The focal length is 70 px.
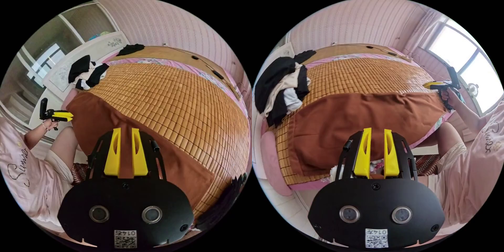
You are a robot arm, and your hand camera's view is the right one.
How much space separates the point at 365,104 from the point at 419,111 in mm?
329

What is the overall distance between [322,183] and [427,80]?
141.3 cm

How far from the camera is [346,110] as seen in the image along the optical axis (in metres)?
0.29

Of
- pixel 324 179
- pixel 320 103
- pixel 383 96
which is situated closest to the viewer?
pixel 324 179

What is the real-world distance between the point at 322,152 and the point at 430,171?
0.54 metres

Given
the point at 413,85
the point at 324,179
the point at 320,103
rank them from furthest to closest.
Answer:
the point at 413,85 → the point at 320,103 → the point at 324,179

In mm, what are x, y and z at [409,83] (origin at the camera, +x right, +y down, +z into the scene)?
(275, -397, 550)

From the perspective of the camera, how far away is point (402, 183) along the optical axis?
48mm

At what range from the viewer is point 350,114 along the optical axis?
29.3 centimetres

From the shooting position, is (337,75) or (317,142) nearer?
(317,142)

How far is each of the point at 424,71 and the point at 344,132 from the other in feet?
5.11

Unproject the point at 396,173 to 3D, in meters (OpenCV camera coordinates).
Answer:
(0.017, 0.041, 0.061)

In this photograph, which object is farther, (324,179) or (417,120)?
(417,120)

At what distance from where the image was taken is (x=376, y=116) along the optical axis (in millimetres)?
319

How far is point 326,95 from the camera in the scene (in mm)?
313

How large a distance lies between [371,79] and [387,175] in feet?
1.78

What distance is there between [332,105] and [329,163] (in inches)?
9.43

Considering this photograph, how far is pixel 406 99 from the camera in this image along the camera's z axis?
427 mm

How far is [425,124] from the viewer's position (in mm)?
381

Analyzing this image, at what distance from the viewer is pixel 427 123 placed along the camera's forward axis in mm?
390

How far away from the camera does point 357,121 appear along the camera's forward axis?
291mm

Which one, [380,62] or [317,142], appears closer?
[317,142]

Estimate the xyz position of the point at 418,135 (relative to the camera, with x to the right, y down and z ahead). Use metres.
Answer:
(0.203, 0.034, 0.349)
